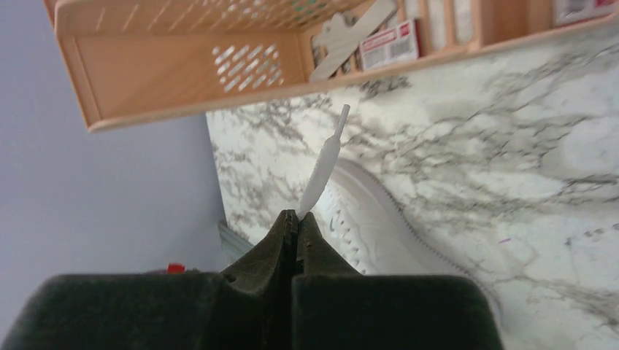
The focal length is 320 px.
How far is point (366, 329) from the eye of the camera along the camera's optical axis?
30mm

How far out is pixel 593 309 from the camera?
266mm

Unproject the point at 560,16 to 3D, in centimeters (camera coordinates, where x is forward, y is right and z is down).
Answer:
(22.2, 17.7, -11.4)

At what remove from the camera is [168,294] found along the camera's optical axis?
0.032 metres

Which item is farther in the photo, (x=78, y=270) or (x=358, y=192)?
(x=78, y=270)

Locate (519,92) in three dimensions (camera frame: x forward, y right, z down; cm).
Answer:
(26.0, 17.3, -7.0)

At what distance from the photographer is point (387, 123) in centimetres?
36.8

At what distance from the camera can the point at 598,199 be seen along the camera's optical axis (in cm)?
24.2

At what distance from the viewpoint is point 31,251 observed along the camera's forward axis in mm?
636

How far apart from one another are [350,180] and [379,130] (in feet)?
0.230

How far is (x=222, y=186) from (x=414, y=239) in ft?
1.836

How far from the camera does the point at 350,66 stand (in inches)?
14.83

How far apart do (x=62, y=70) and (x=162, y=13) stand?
1.634ft

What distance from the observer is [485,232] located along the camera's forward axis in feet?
1.042

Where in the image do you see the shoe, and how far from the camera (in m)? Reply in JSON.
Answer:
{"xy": [379, 222], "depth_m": 0.351}

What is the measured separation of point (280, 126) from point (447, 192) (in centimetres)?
29.6

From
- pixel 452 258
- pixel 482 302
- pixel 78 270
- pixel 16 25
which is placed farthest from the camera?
pixel 78 270

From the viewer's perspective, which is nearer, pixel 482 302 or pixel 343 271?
pixel 482 302
